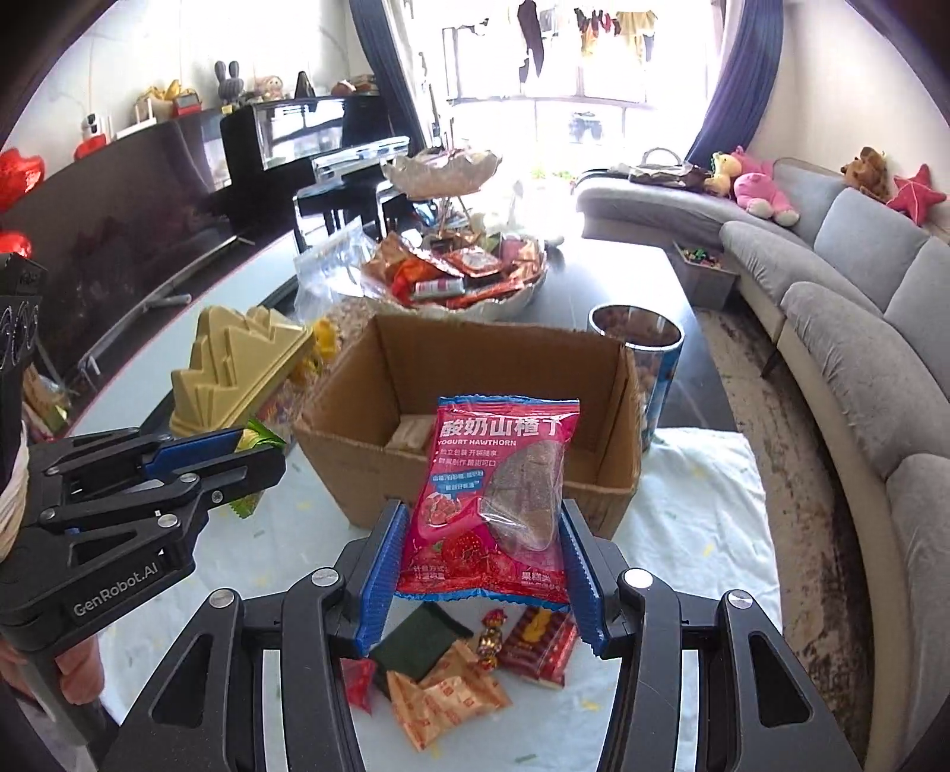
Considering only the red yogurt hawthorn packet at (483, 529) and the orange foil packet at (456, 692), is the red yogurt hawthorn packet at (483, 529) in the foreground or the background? the foreground
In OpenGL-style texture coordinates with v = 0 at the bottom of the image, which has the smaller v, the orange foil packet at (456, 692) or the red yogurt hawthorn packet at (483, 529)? the orange foil packet
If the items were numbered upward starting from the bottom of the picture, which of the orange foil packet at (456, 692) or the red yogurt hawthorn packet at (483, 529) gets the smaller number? the orange foil packet
